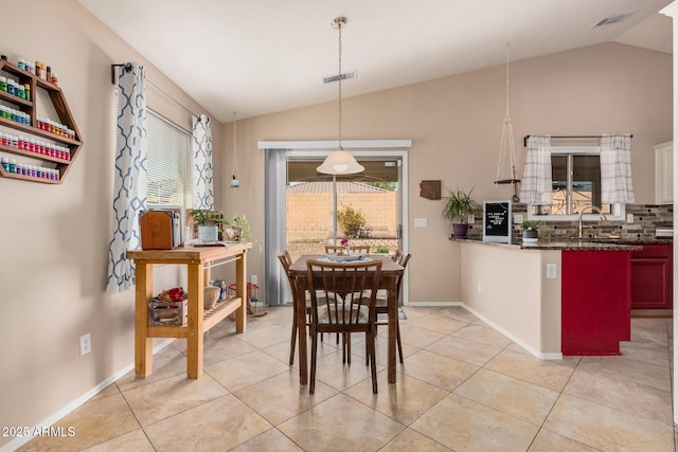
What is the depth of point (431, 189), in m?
4.188
